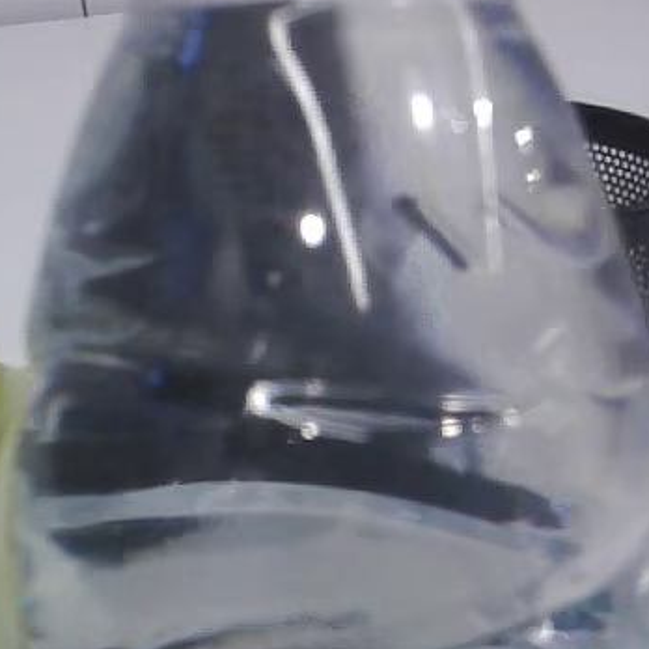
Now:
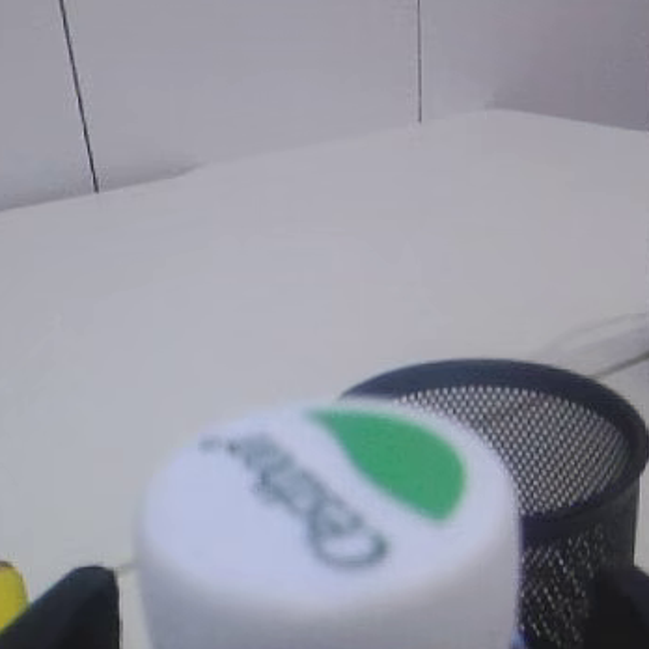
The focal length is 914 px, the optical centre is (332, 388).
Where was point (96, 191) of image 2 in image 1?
[84, 15]
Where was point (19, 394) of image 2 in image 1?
out of view
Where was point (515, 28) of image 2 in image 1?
out of view
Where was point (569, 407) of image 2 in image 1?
[609, 149]
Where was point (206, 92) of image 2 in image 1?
out of view
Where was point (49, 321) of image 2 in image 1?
[26, 128]
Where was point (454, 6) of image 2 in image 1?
out of view
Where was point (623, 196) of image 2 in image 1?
out of view
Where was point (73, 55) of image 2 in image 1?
out of view
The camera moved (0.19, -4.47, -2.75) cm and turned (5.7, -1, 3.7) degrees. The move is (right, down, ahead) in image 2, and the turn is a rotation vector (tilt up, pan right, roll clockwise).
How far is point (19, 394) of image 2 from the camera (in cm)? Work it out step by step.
Same point in image 1: out of view, so can't triangulate
Estimated depth ~ 50.3 cm
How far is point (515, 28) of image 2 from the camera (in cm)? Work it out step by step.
Same point in image 1: out of view, so can't triangulate
Estimated depth ~ 109.9 cm
